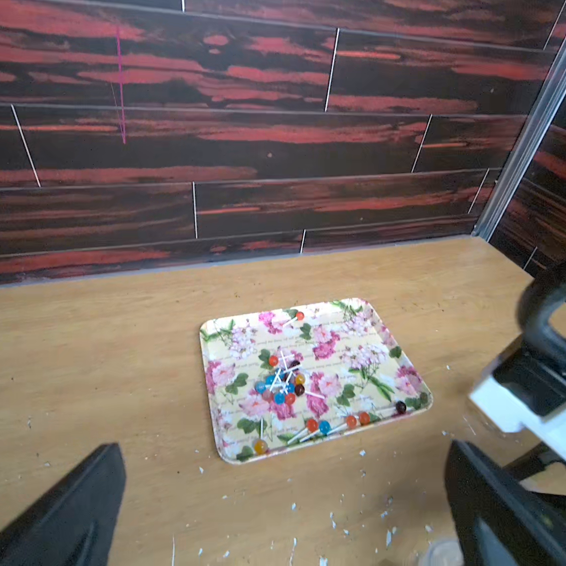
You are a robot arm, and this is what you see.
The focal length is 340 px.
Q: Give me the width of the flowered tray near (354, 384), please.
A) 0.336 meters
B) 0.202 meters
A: B
